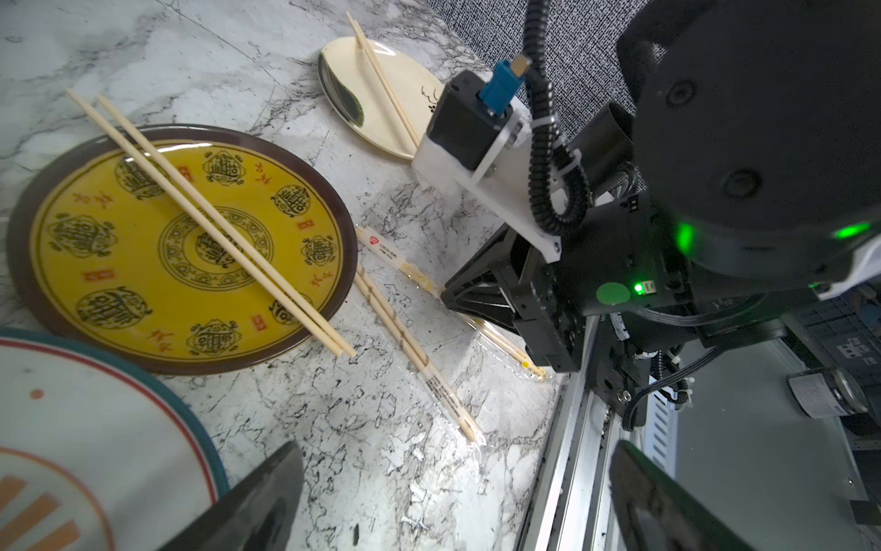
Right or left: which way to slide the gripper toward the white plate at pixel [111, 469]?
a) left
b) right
a
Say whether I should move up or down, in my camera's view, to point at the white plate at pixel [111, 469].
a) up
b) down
b
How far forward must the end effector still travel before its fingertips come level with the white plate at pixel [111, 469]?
0.012 metres
